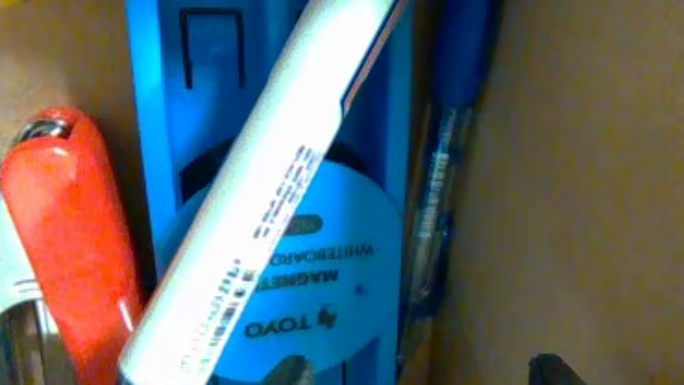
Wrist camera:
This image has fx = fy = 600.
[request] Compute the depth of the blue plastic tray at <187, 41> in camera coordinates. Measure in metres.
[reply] 0.115 metres
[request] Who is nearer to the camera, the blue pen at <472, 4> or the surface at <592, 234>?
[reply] the surface at <592, 234>
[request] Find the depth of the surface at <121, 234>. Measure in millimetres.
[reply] 125 millimetres
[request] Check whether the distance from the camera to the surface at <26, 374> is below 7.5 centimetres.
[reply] nope
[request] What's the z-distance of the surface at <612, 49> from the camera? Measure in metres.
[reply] 0.092 metres
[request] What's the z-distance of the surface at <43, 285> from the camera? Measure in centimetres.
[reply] 12.3 centimetres
